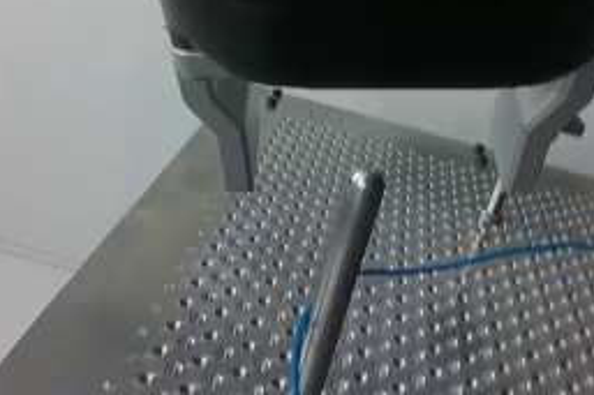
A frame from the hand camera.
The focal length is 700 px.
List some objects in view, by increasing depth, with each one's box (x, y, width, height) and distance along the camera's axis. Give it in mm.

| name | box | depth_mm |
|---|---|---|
| metal rod | [300, 169, 86, 226] | 213 |
| metal rod | [476, 180, 32, 69] | 572 |

